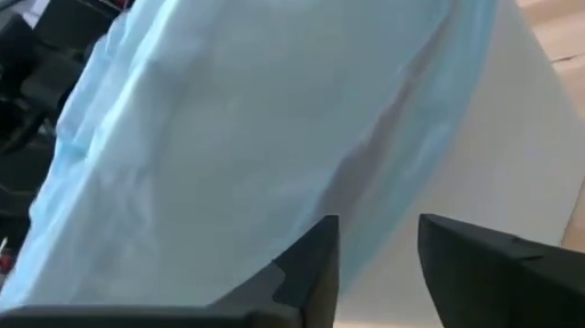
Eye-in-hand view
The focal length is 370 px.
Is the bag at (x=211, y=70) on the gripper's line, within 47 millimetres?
no
